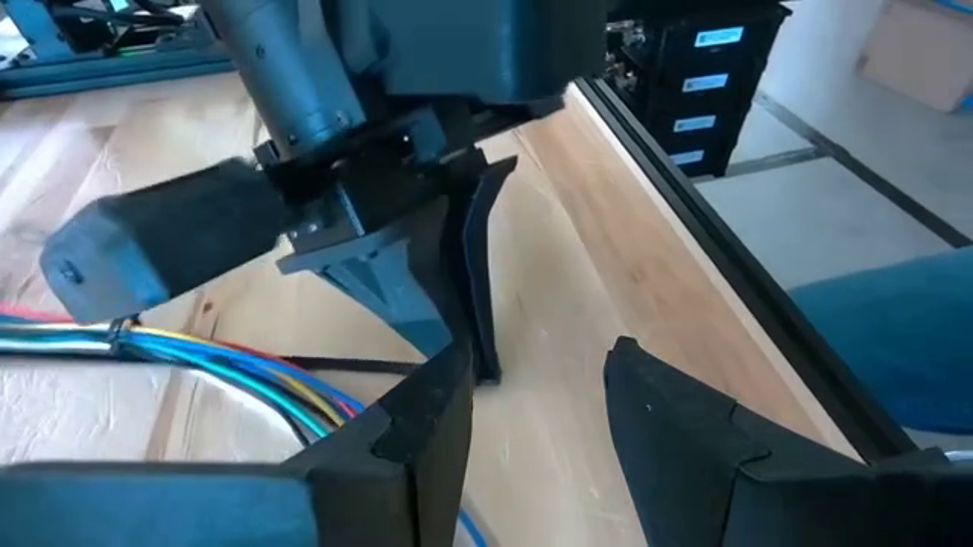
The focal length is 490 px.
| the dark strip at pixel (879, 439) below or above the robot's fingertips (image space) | below |
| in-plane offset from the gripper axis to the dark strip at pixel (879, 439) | 120 mm to the right, 52 mm down |
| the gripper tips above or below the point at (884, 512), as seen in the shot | above |
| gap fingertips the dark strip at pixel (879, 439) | 137 mm |
